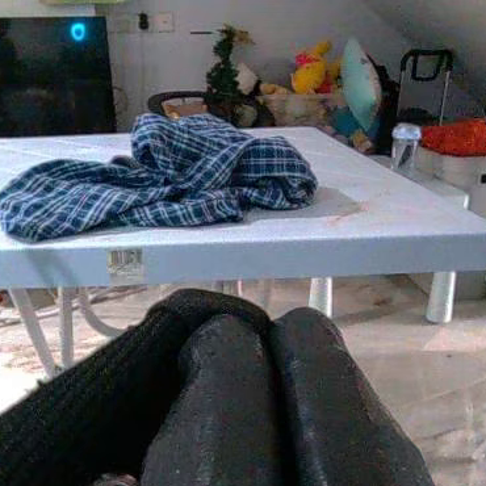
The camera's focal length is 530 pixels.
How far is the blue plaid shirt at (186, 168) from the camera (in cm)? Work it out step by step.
Physical size ≈ 31.8 cm
Opposite edges: (6, 186), (303, 157)
Size in pixels = √((303 − 6)² + (186 − 157)²) = 298 px
Depth = focal length × physical size / size in pixels = 530 × 31.8 / 298 = 56.6 cm
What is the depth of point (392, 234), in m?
0.53
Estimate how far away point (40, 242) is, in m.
0.51
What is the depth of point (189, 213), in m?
0.55
